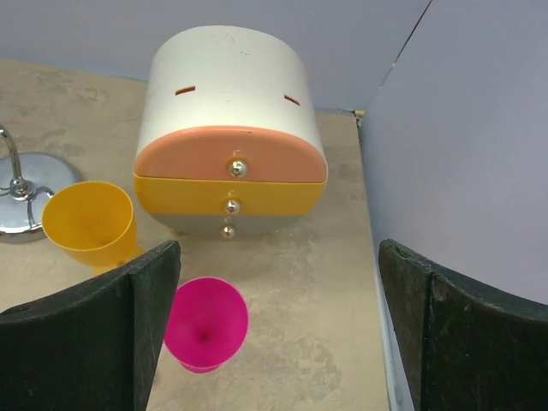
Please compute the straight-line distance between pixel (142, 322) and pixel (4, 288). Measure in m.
0.465 metres
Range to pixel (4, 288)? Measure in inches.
17.3 inches
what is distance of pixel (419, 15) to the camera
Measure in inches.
22.7 inches
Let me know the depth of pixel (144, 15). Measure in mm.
569 millimetres
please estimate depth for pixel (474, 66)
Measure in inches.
17.3 inches
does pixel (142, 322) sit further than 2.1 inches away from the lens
yes
